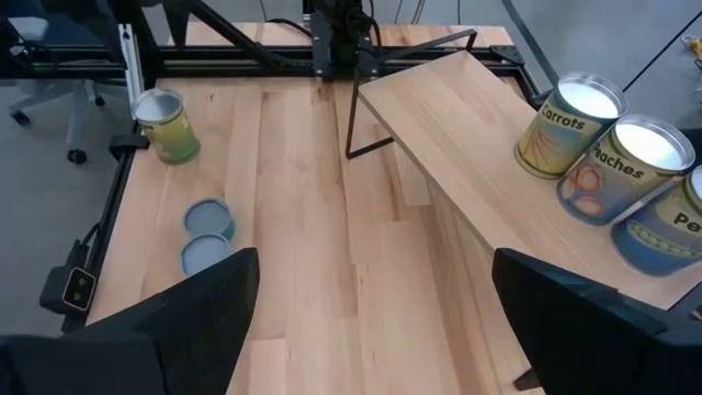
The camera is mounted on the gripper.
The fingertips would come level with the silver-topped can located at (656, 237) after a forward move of 7.8 in.
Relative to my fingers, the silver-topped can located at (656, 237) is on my right.
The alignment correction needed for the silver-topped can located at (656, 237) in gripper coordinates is 11.0 in right and 3.6 in down.
